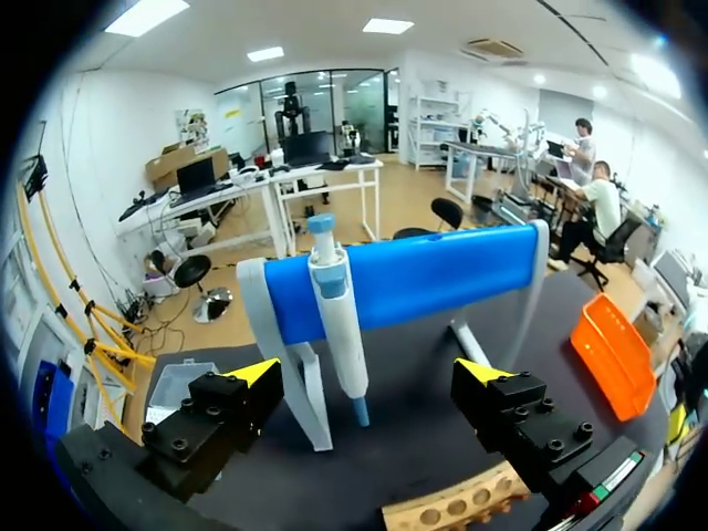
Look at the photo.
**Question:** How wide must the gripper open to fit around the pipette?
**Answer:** Approximately 0.9 inches.

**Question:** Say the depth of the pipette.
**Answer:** Looks like 5.8 inches.

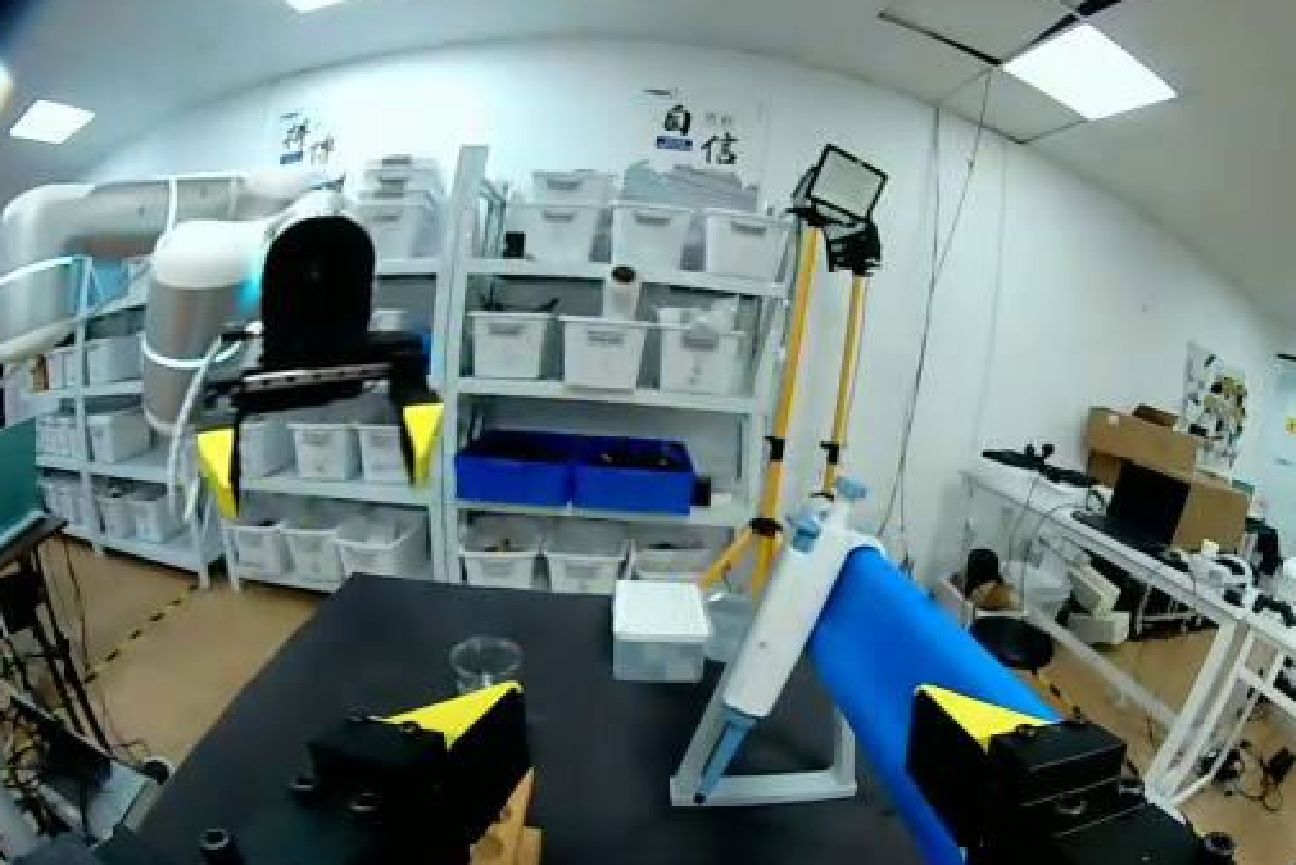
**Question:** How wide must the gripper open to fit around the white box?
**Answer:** Approximately 4.3 inches.

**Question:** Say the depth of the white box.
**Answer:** Looks like 22.6 inches.

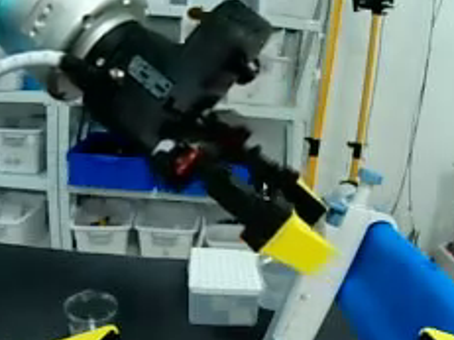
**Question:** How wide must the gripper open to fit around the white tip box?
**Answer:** Approximately 4.2 inches.

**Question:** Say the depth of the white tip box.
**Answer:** Looks like 22.6 inches.

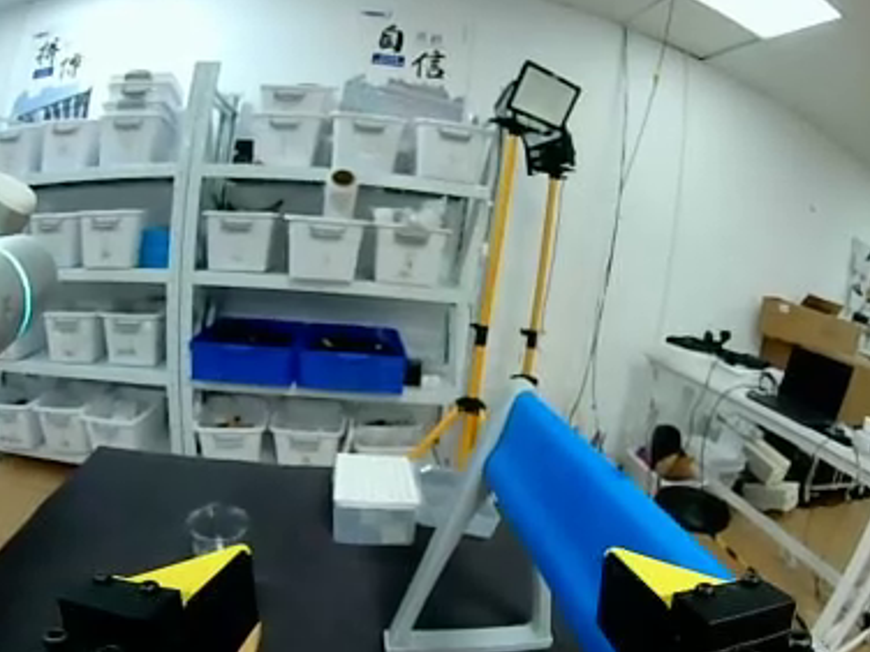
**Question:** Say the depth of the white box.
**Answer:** Looks like 22.6 inches.

